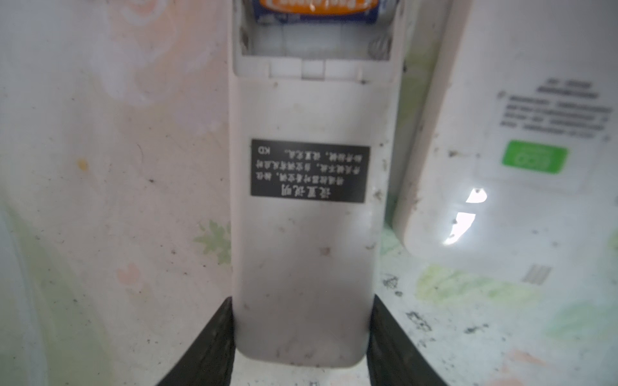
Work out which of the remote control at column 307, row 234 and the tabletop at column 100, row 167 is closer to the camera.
The remote control
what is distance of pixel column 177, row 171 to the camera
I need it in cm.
Around 10.1 cm
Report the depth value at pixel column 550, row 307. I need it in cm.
Around 8.6 cm
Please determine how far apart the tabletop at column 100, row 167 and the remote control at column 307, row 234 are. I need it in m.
Around 0.110 m
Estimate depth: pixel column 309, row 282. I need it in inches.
Around 3.0 in
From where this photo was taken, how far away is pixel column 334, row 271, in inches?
Around 2.9 in
